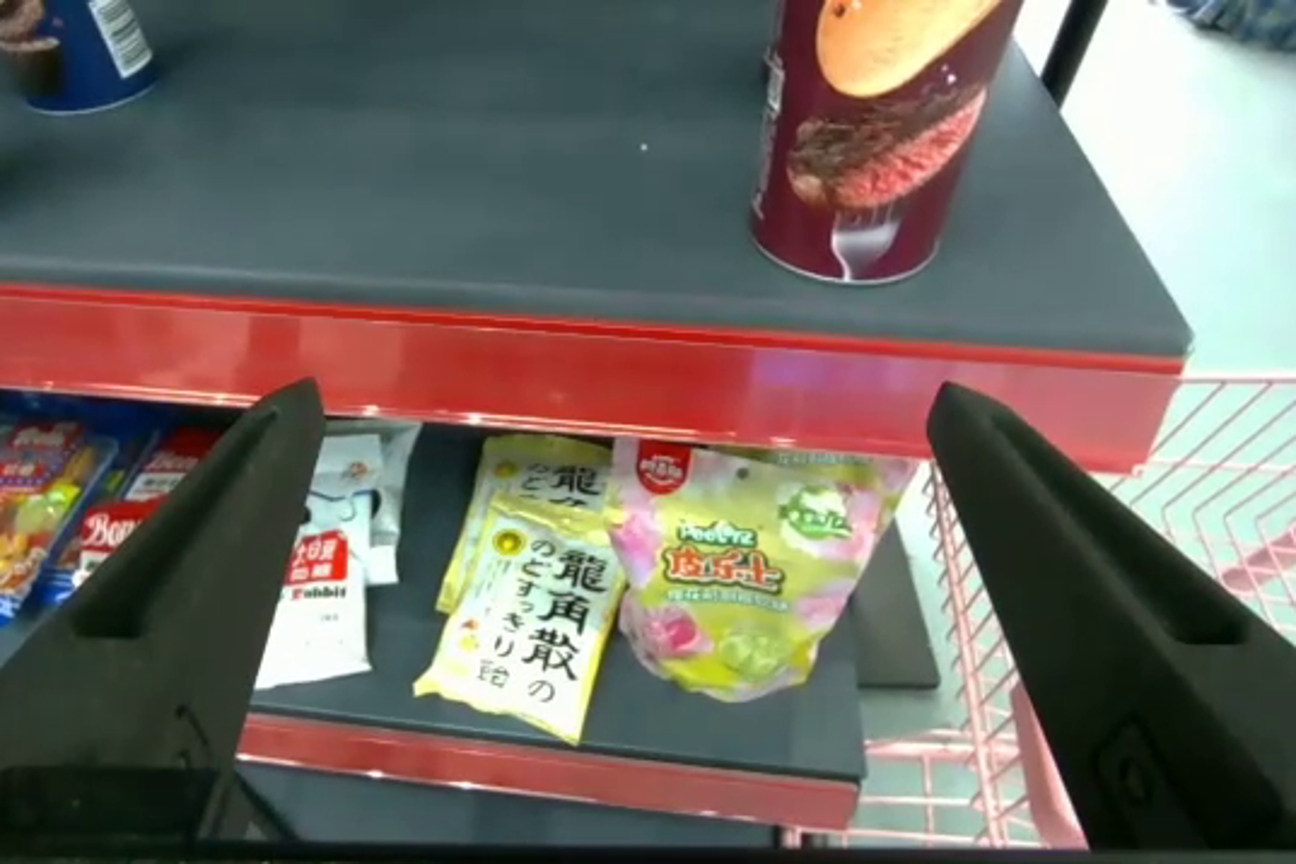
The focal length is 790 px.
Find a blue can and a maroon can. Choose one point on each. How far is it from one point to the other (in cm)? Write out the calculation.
Blue can: at (73, 47), depth ≈ 35.5 cm
Maroon can: at (884, 63), depth ≈ 21.5 cm
Gap in the image plane ≈ 31.5 cm
Depth gap = 35.5 - 21.5 = 14.0 cm
Straight-line distance = sqrt(gap in the image plane^2 + depth gap^2) = sqrt(31.5^2 + 14.0^2) = 34.5 cm
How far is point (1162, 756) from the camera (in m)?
0.075
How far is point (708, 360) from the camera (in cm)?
26.2
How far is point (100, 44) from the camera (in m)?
0.360
